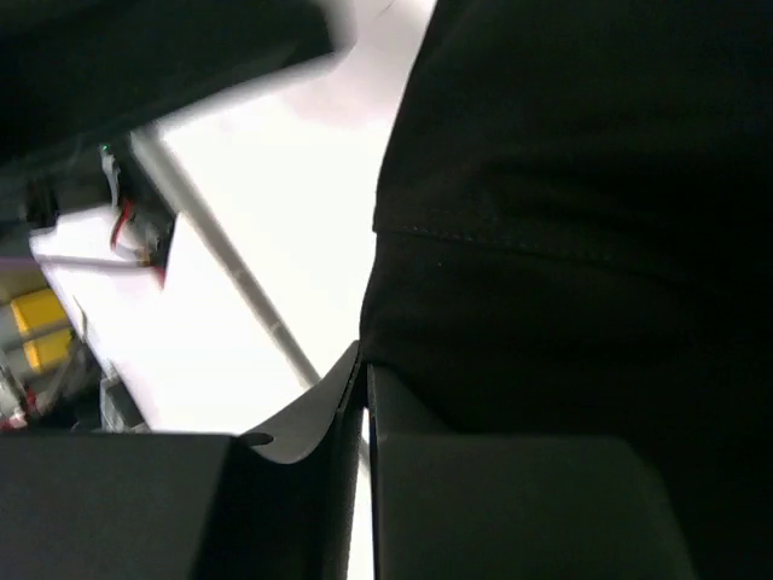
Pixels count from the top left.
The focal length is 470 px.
Is the fabric at pixel column 570, row 278 less than 10 cm from the gripper's fingertips? Answer in JSON.

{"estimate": true}

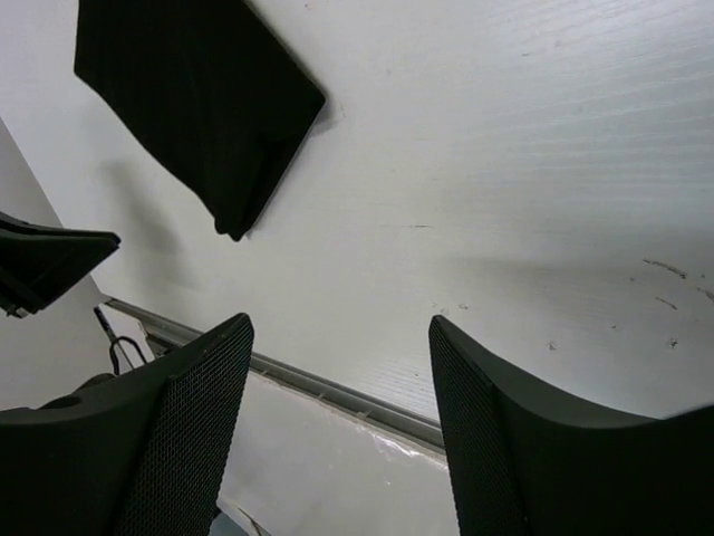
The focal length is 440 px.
Is the fabric at pixel column 194, row 73 less than 11 cm from the gripper's fingertips? Answer in JSON.

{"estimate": false}

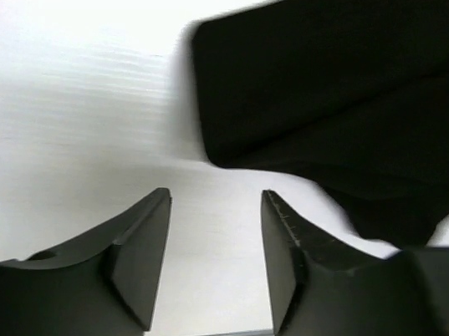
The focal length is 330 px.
Is the fabric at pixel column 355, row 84 less than 8 cm from the gripper's fingertips? Answer in JSON.

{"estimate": false}

